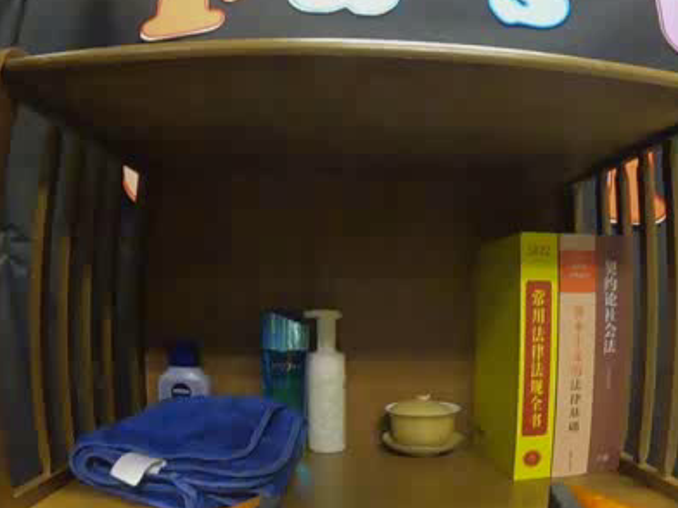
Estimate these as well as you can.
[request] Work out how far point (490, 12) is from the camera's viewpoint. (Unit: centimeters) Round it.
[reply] 104 centimeters
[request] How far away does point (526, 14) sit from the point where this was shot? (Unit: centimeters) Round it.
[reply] 103 centimeters
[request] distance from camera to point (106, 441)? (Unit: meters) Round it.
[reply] 0.46 meters
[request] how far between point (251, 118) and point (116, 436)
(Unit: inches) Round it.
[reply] 14 inches
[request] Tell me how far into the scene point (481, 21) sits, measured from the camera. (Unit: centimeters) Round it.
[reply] 104 centimeters
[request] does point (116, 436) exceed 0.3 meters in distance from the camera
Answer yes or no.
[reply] Yes
